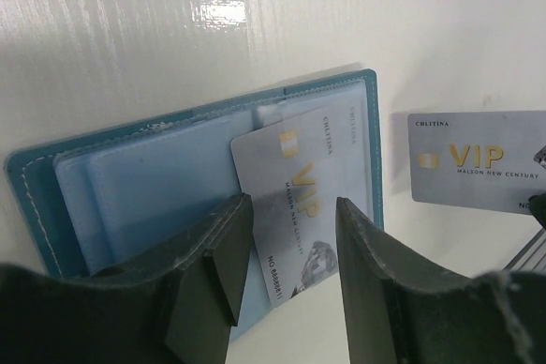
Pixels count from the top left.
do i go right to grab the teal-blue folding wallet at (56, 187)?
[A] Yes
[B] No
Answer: B
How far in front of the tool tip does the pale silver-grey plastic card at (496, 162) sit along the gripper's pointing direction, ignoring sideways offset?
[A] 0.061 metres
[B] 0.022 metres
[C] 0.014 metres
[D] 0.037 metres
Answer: D
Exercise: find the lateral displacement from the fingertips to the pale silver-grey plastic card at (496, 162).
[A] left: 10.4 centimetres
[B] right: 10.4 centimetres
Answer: B
